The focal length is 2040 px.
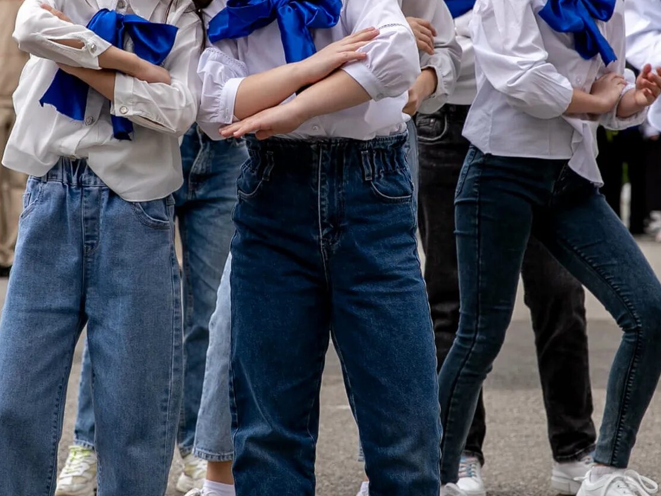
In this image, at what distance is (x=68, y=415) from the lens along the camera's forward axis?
7845 mm

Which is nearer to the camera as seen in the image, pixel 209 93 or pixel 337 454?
pixel 209 93

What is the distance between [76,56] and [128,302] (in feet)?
1.78

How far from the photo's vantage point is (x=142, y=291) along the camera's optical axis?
14.3ft

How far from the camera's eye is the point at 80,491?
6.29 metres

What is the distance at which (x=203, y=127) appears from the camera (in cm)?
440

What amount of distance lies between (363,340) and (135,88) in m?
0.75

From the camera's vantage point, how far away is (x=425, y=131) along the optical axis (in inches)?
240

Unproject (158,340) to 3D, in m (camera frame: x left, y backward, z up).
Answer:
(0.37, -4.39, -0.20)

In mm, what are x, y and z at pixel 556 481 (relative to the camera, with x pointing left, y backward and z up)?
(-686, -6321, -708)

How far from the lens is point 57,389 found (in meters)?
4.40

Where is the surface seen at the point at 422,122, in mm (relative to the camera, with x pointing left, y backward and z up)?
(-274, -6110, 376)

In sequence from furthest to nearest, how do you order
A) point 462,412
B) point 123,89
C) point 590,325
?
point 590,325
point 462,412
point 123,89

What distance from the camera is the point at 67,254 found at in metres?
4.35

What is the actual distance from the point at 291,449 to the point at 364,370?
9.2 inches

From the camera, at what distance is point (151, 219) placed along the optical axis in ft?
14.4

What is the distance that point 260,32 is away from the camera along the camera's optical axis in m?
4.47

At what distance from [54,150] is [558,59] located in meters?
1.80

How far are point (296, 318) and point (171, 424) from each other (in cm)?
36

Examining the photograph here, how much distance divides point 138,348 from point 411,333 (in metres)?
0.60

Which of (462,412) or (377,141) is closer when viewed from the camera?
(377,141)

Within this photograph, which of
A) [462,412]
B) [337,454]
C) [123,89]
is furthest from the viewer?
[337,454]
